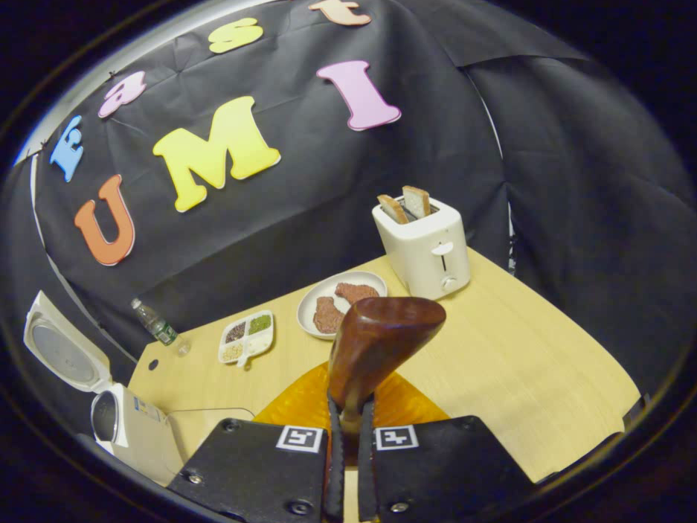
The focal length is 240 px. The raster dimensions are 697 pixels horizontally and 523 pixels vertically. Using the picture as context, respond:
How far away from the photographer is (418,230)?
35.2 centimetres

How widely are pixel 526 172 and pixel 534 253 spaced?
348 millimetres

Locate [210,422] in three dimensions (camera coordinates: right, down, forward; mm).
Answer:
(-267, 349, 295)

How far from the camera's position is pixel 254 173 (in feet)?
1.962

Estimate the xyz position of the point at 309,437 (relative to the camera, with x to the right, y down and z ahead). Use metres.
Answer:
(-0.013, 0.068, 0.060)

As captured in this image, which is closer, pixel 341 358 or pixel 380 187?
pixel 341 358

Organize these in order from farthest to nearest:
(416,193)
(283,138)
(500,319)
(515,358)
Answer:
(283,138)
(416,193)
(500,319)
(515,358)

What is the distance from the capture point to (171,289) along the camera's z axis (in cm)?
65.0

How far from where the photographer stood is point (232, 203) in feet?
2.015

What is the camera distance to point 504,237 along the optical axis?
814mm

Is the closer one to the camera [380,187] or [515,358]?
[515,358]

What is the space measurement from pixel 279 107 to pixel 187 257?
1.936 feet

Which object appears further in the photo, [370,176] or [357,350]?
[370,176]

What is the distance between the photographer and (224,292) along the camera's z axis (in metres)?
0.699

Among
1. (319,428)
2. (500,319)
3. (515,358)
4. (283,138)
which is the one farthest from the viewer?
(283,138)

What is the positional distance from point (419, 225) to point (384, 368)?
0.323 m

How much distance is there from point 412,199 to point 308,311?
0.351 m

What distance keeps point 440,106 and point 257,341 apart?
944mm

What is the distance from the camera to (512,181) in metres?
0.678

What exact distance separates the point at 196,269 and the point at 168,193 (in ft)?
0.969

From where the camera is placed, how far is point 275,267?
2.308 ft

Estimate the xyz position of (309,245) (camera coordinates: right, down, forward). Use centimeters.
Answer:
(-11.4, -5.3, 69.9)

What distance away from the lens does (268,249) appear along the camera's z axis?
67.8 cm
